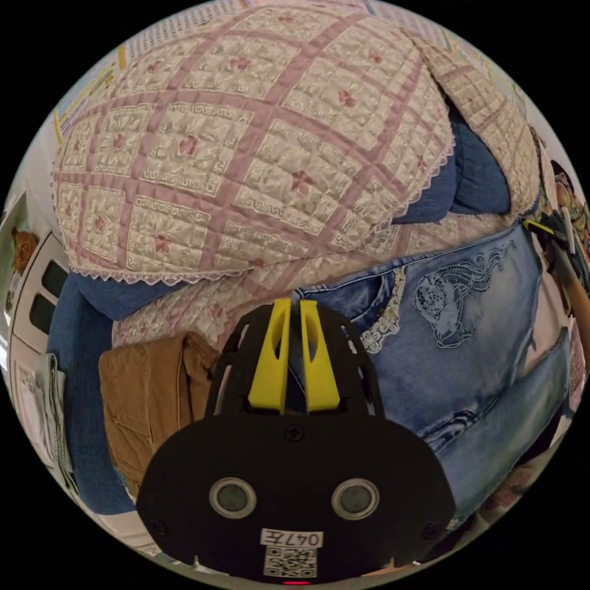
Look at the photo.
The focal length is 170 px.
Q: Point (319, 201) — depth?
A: 27.7 centimeters.
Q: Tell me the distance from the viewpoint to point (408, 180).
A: 25.8 centimeters.
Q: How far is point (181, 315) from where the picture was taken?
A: 39.1 centimeters.
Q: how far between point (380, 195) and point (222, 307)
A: 41.2 centimeters.
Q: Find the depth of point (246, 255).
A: 33.8 centimeters.
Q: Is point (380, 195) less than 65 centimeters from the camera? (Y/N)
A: Y.
